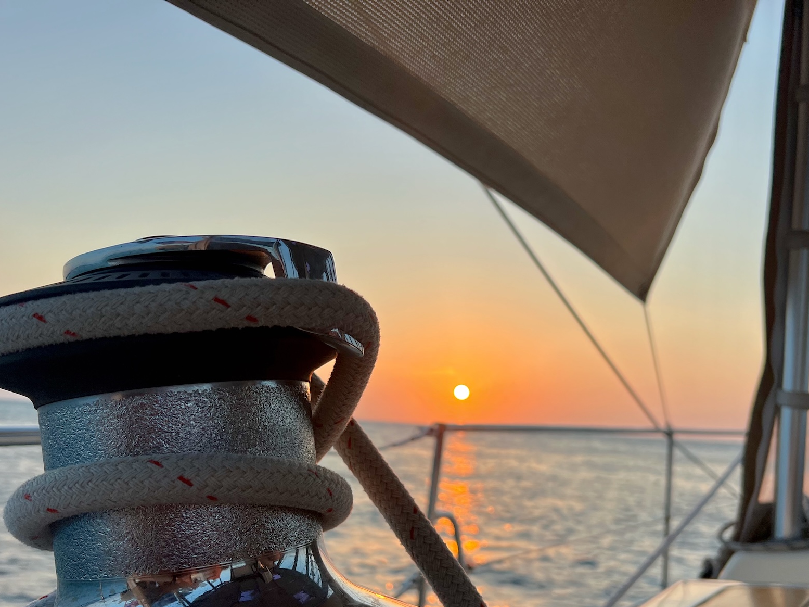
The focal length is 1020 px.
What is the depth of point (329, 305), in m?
0.956
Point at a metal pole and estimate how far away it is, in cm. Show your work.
Pixel: (433, 493)
Edges: (420, 606), (441, 422)
Apparent size = sqrt((441 - 420)^2 + (606 - 422)^2) = 185 px
Real size ≈ 55.0 cm
Distance from the camera = focal length * real size / apparent size = 1020 * 55.0 / 185 = 303.2 cm
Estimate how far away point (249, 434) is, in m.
0.968
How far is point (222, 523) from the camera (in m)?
0.952
